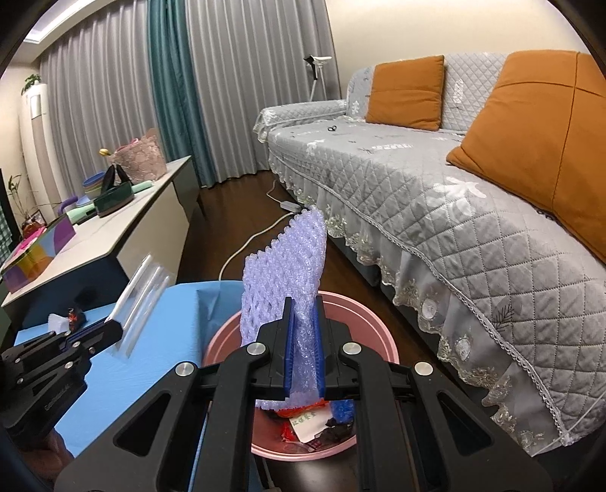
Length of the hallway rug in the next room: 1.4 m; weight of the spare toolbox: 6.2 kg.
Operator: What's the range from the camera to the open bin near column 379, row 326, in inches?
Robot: 11.1 inches
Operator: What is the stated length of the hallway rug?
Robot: The stated length of the hallway rug is 1.4 m.
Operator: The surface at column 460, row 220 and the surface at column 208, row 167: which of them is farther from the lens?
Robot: the surface at column 208, row 167
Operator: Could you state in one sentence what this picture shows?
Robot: The picture shows a black gripper holding pale, bubbly packing material above a pink bin in a room with a grey-covered sofa.
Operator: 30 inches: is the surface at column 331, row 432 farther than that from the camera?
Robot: no
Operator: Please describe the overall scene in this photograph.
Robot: The photograph shows a living area with a sofa draped in a grey quilted cover and topped with orange-brown cushions, beside a dark floor and grey and teal curtains. In the foreground, a black gripper holds a piece of pale, bubbly wrapping material over a pink bin containing some items. To the left are a blue-covered surface and a low cabinet with various objects on top.
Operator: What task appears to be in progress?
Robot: The gripper appears to be placing packing material into a bin.
